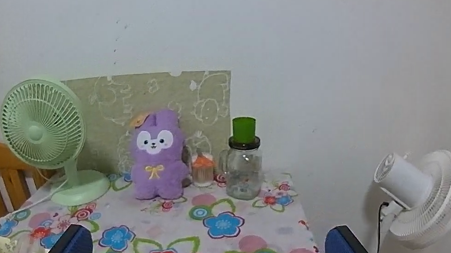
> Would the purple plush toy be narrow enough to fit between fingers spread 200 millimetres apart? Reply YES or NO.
YES.
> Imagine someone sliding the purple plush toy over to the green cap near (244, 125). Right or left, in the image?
Right.
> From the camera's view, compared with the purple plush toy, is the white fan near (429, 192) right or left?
Right.
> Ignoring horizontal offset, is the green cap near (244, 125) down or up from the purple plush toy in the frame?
Up.
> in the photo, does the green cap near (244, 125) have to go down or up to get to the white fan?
Down.
